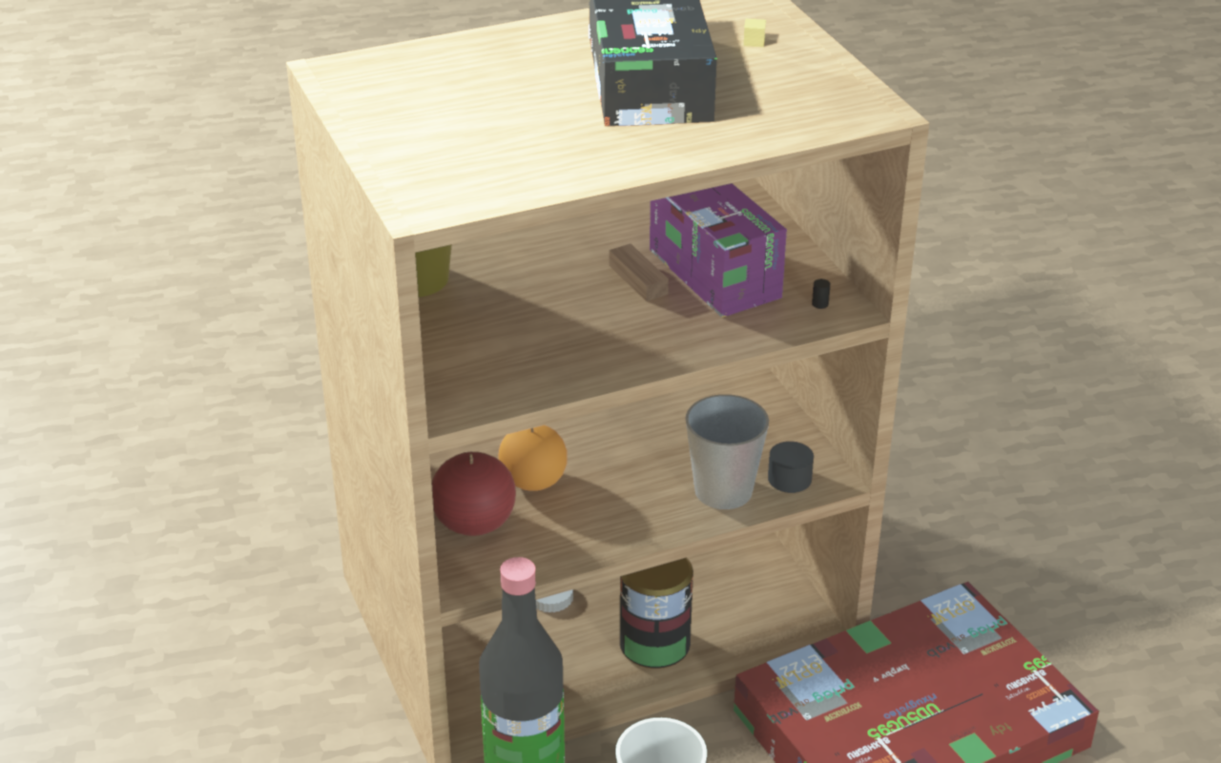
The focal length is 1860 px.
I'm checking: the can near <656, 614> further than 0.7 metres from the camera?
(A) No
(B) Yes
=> (B) Yes
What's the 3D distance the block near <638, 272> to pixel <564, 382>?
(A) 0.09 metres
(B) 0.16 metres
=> (B) 0.16 metres
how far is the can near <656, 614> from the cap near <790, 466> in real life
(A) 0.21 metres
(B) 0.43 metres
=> (A) 0.21 metres
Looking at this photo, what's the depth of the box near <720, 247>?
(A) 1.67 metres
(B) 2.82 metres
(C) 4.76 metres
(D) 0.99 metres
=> (A) 1.67 metres
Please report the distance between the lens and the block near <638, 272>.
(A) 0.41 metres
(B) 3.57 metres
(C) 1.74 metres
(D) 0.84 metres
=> (C) 1.74 metres
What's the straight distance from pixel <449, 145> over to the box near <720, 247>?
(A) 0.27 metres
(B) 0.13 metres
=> (A) 0.27 metres
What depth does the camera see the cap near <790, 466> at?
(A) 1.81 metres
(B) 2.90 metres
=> (A) 1.81 metres
